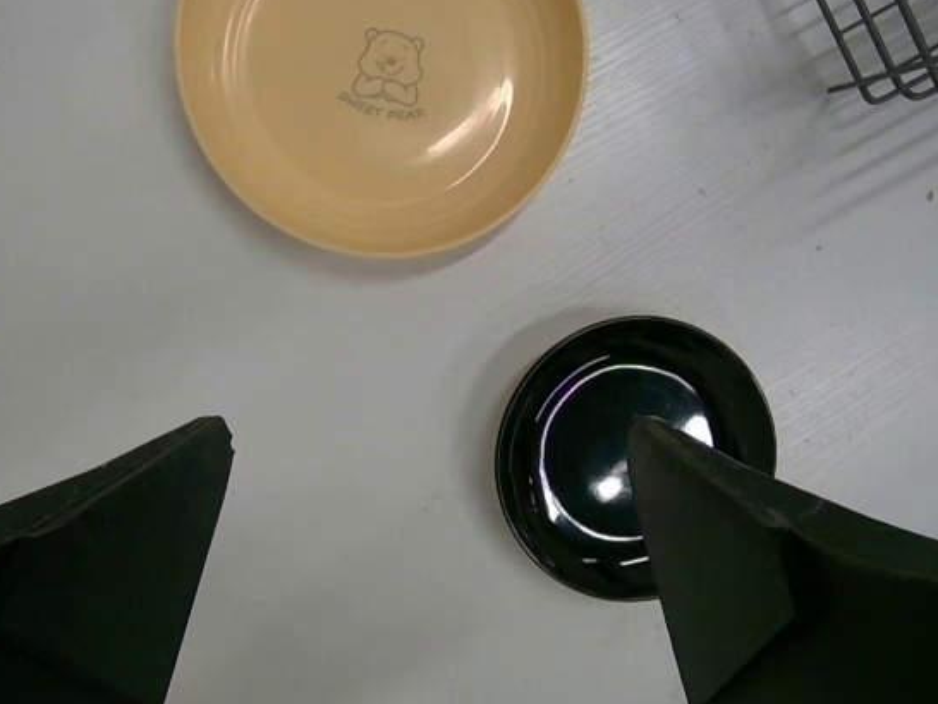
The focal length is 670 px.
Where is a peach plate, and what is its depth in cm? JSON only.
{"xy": [382, 91], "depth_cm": 34.4}
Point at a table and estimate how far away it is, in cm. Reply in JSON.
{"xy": [67, 280], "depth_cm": 34.3}
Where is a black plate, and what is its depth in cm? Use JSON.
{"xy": [579, 431], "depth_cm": 35.7}
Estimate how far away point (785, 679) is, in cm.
8.1
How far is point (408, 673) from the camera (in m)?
0.369
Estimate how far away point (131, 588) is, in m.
0.106
